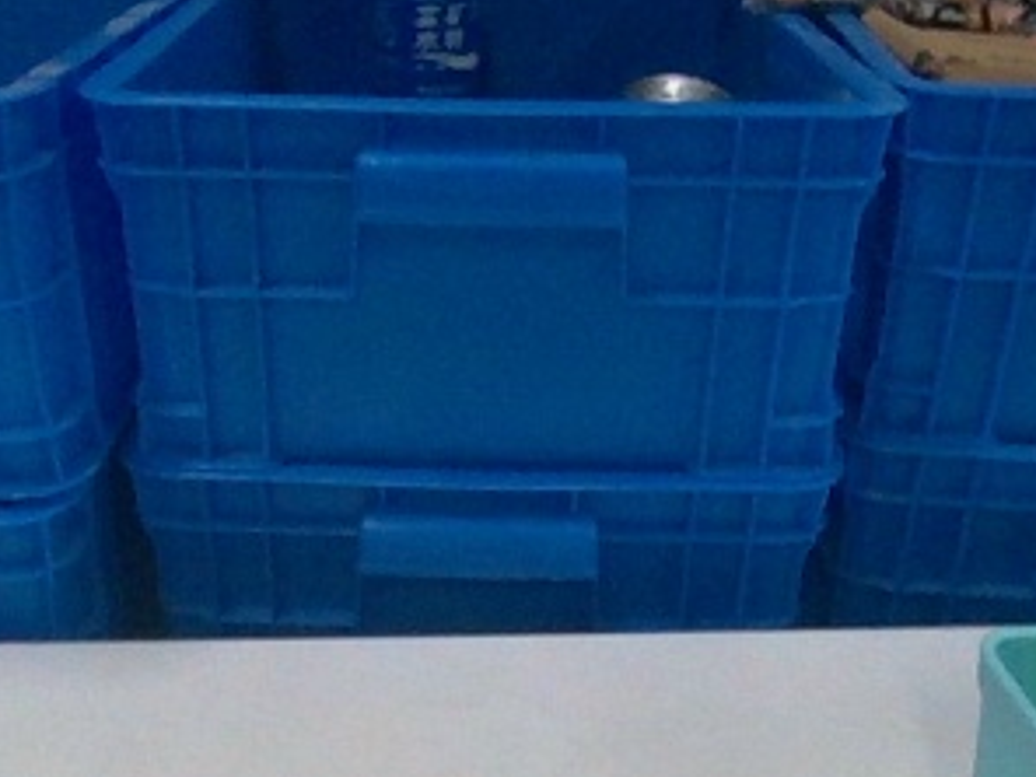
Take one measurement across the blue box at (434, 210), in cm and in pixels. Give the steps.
True size ≈ 28.9 cm
Edges: (122, 208), (857, 215)
Size in the image = sqrt((857 - 122)^2 + (215 - 208)^2) = 735 px
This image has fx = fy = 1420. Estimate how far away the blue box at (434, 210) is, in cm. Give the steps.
Distance = focal length * true size / size in the image = 1420 * 28.9 / 735 = 55.8 cm
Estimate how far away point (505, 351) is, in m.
0.584
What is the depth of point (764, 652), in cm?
58.4
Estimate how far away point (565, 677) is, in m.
0.568
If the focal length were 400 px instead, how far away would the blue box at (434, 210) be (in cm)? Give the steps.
Distance = focal length * true size / size in the image = 400 * 28.9 / 735 = 15.7 cm
